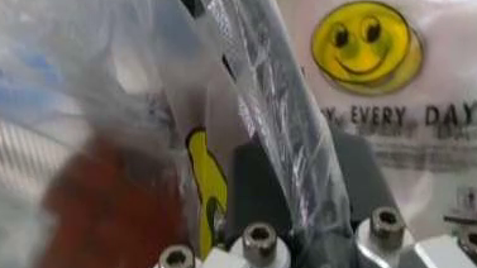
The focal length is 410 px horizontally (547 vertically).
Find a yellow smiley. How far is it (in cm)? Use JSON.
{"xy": [367, 49], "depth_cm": 39.2}
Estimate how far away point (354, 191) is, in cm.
10.7
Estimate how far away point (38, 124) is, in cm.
18.9
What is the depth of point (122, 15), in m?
0.156
